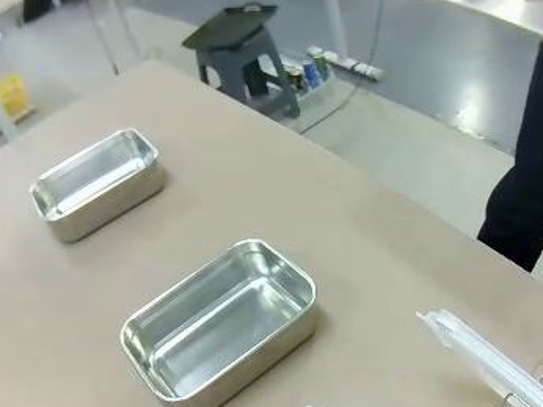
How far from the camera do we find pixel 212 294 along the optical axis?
0.608 m

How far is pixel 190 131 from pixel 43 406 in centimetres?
48.8

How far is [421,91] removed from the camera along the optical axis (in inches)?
98.54

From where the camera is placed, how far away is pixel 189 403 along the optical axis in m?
0.495

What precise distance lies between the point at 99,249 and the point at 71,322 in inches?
4.83

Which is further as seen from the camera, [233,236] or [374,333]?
[233,236]

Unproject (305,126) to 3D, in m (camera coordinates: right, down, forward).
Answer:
(0.150, -0.345, 2.532)

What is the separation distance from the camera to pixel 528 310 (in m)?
0.527

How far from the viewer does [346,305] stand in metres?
0.584

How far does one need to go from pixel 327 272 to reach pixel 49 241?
1.360 ft

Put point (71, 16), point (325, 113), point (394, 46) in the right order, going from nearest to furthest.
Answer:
point (325, 113) → point (394, 46) → point (71, 16)

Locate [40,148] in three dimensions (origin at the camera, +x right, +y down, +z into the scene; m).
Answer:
(-0.425, -0.110, 0.995)

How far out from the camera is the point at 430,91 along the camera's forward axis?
2.482m

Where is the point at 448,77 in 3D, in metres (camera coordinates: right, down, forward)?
(0.820, -0.602, 2.551)

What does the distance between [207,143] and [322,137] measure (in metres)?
1.616

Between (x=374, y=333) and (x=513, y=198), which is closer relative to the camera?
(x=374, y=333)

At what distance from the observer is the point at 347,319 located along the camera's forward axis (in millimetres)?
570

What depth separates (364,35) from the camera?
3.037 meters

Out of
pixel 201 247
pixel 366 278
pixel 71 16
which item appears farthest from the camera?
pixel 71 16

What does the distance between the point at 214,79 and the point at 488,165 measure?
4.550 ft

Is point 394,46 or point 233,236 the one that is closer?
point 233,236

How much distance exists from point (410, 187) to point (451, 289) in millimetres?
1534

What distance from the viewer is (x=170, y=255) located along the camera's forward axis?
27.60 inches
